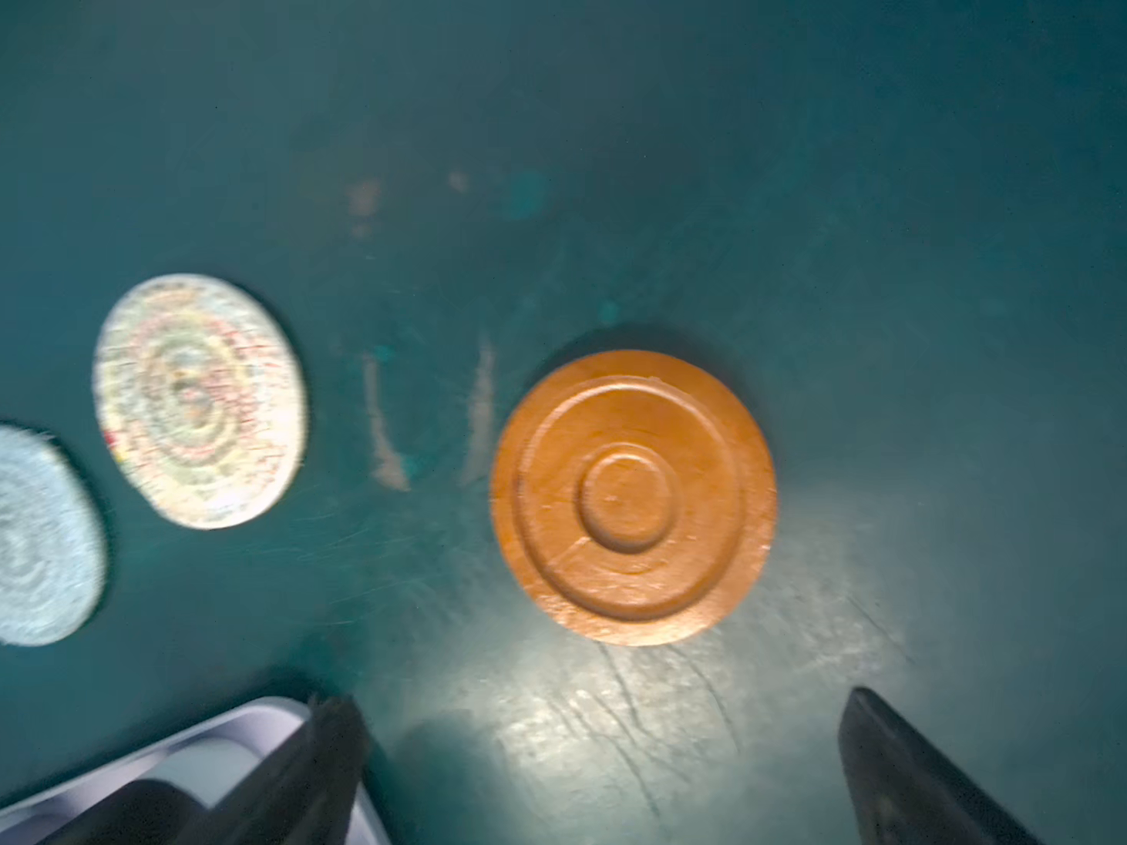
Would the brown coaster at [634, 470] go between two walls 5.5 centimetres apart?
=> No
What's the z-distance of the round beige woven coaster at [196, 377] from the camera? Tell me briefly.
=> Approximately 23.0 centimetres.
